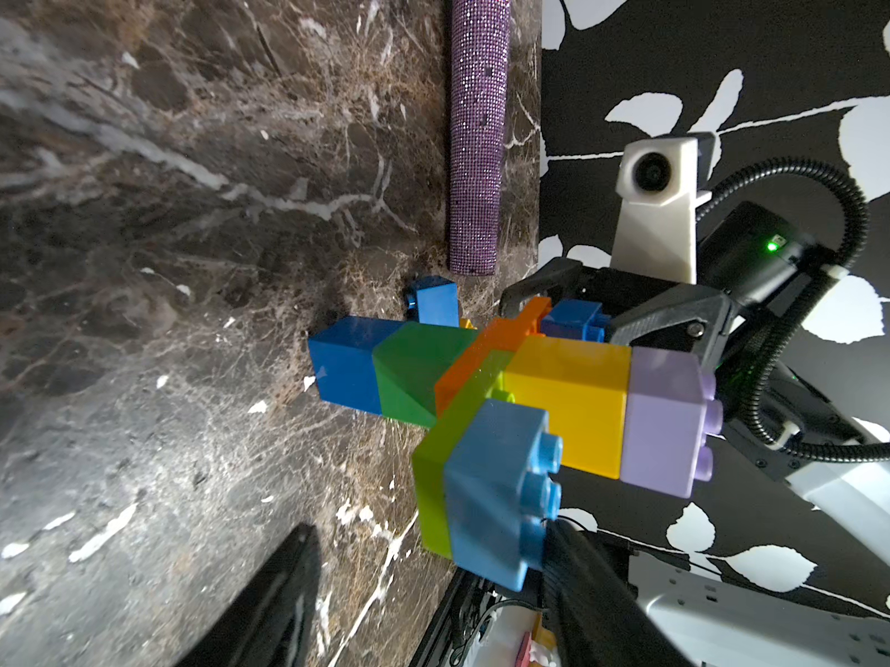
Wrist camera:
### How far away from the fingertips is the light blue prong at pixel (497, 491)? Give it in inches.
The gap is 0.9 in.

